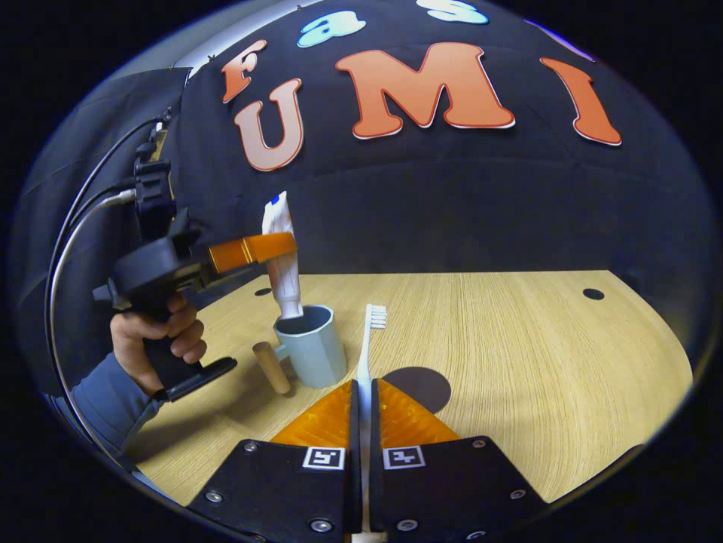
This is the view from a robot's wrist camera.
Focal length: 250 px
Depth comparison between the light-blue cup at pixel (312, 348) and the wooden desktop at pixel (494, 348): which is farther?
Answer: Looks like the wooden desktop.
Need the closer of the dark round coaster at pixel (425, 385) and the surface at (362, 235) to the camera.
Answer: The dark round coaster at pixel (425, 385), by the look of it.
Which is nearest the camera out of the surface at (413, 357) and the surface at (317, 127)?
Answer: It looks like the surface at (413, 357) is nearer.
Compute the depth of the surface at (538, 213) in camera coordinates.
Answer: Looks like 432 mm.
Find the distance between the surface at (231, 114) and the camera.
Answer: That's 557 mm.
Estimate the distance between the camera and the surface at (418, 275).
Answer: 630 mm from the camera.
Depth to the surface at (191, 188), please.
Answer: Close to 704 mm.
